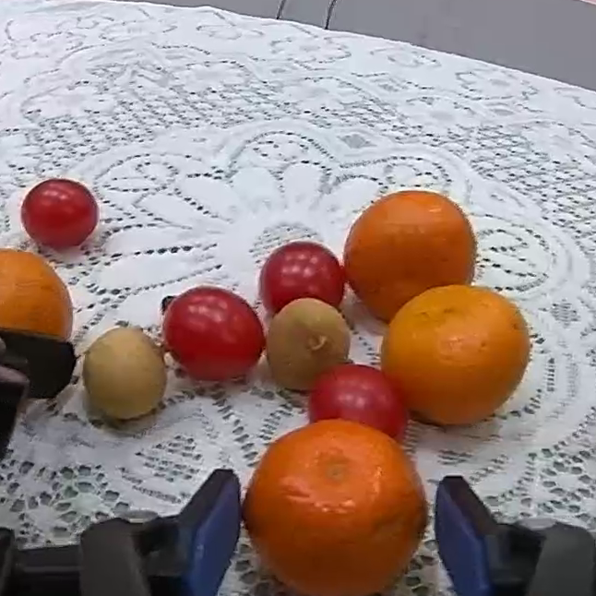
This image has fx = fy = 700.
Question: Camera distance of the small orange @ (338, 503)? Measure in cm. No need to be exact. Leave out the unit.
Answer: 14

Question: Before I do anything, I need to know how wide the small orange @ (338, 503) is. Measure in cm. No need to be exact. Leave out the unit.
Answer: 4

